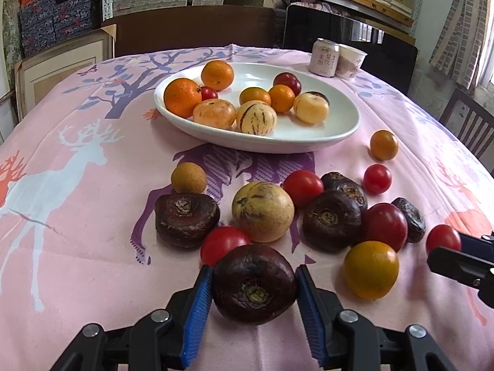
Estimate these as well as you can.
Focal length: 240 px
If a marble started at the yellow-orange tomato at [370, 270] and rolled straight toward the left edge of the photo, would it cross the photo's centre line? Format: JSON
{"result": "yes"}
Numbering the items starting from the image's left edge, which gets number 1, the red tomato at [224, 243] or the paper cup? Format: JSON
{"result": "the red tomato"}
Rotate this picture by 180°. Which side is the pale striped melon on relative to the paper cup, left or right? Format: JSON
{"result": "right"}
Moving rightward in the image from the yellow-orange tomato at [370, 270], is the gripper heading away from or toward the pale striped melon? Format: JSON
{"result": "away from"}
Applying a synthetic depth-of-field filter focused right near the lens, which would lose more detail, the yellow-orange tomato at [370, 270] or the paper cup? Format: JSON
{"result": "the paper cup"}
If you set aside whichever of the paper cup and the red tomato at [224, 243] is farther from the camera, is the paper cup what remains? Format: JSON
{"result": "no"}
